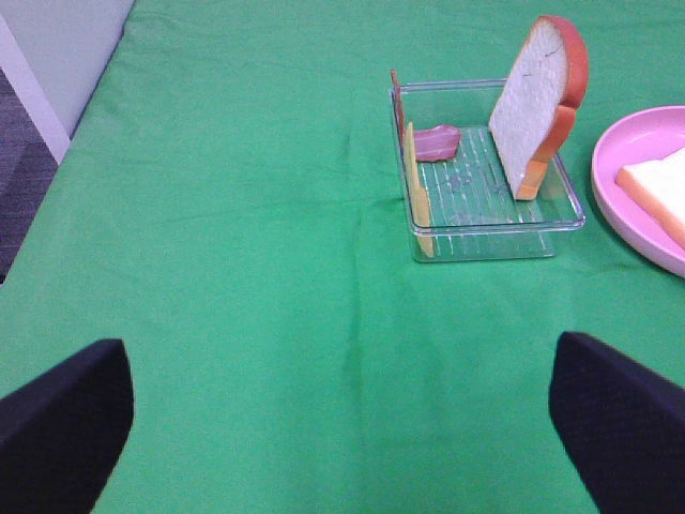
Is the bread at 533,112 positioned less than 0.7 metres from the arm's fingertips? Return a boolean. true
